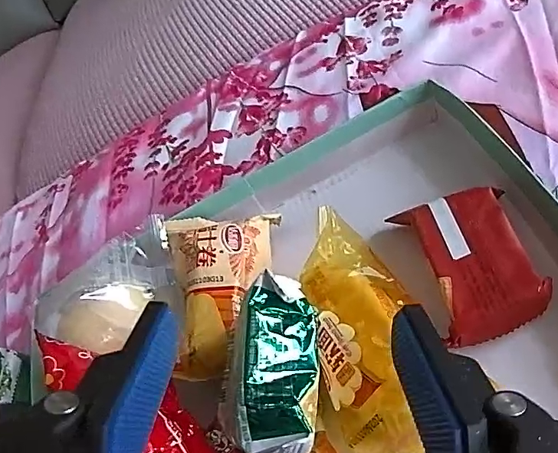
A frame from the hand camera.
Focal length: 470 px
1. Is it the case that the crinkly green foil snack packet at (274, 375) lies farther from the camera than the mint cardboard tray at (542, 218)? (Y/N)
N.
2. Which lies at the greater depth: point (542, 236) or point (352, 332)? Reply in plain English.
Between point (542, 236) and point (352, 332), the more distant from the lens is point (542, 236).
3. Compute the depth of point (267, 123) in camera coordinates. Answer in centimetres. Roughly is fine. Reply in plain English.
Point (267, 123) is at a depth of 33 centimetres.
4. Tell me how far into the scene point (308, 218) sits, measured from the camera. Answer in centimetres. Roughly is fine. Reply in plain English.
Looking through the camera, point (308, 218) is about 27 centimetres away.
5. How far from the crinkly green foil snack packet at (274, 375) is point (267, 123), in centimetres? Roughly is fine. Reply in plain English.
Taking depth into account, point (267, 123) and the crinkly green foil snack packet at (274, 375) are 22 centimetres apart.
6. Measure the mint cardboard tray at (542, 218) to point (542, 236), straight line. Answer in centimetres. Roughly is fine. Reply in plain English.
A straight line from the mint cardboard tray at (542, 218) to point (542, 236) would be 1 centimetre long.
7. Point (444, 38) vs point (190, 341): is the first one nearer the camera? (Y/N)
N.
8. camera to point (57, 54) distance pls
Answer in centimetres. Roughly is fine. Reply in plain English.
The distance between the lens and point (57, 54) is 63 centimetres.
